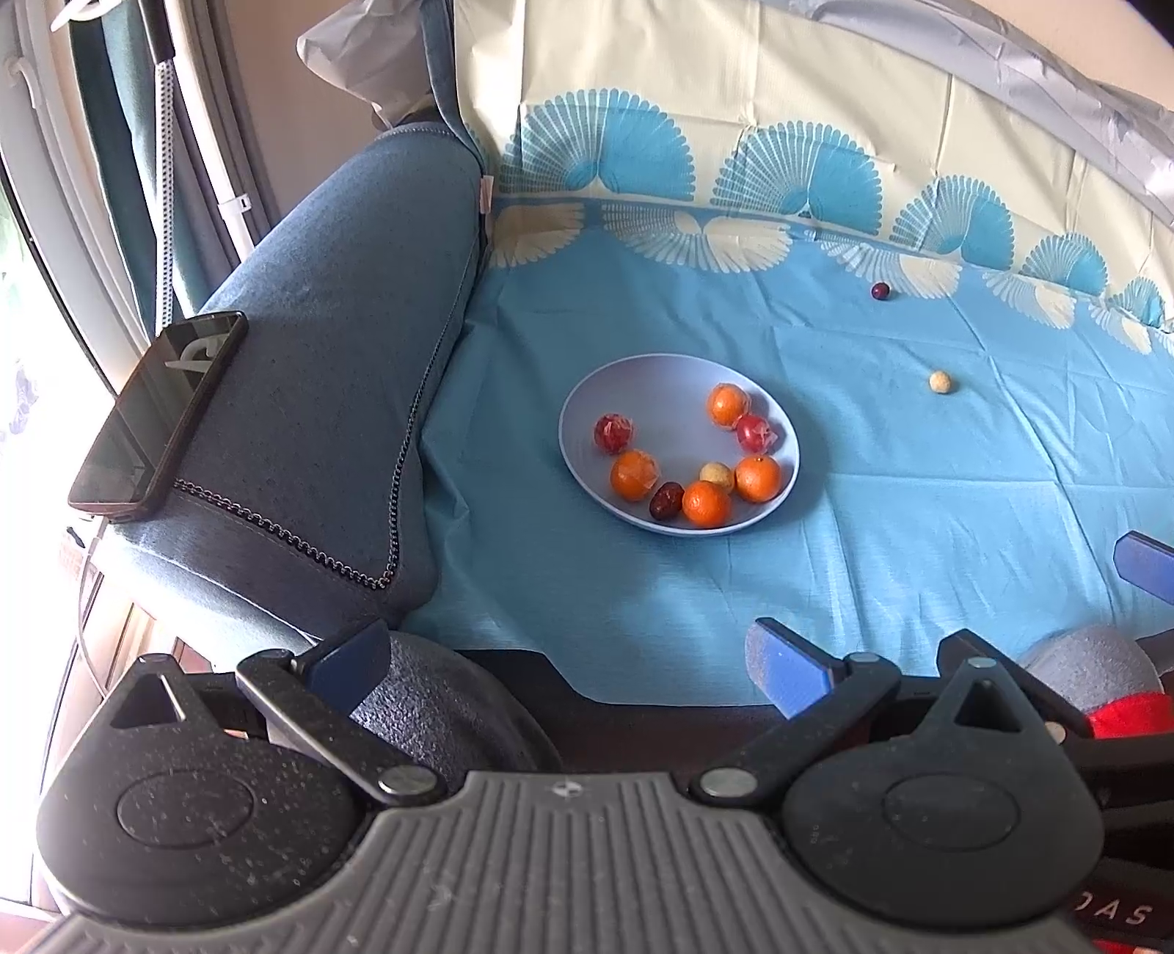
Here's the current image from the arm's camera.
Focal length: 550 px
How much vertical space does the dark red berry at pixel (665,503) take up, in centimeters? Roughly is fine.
2 cm
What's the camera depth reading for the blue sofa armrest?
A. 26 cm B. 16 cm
A
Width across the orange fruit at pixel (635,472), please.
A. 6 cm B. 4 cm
B
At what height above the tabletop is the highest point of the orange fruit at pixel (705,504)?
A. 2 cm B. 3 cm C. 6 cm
B
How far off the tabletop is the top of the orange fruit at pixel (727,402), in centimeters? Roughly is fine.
3 cm
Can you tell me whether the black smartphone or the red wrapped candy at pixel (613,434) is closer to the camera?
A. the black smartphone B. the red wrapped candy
A
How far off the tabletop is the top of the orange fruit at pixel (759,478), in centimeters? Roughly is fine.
3 cm
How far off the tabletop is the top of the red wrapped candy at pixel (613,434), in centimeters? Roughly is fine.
3 cm
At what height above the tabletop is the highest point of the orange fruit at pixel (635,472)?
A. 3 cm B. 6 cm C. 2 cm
A
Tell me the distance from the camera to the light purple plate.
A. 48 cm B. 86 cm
A
